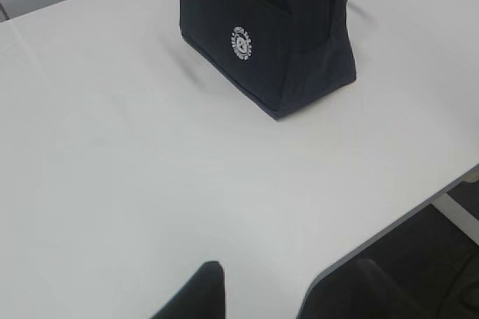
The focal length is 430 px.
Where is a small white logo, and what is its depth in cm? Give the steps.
Position in the image: (241, 45)
Edge pixels: (241, 27), (241, 58)
Apparent size = 58 - 27 = 31 px
True size ≈ 3.4 cm
Depth = focal length * true size / apparent size = 430 * 3.4 / 31 = 47.2 cm
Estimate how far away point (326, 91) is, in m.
0.489
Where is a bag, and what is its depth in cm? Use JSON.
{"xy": [274, 37], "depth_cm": 41.2}
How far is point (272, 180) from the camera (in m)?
0.428
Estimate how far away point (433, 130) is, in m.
0.463
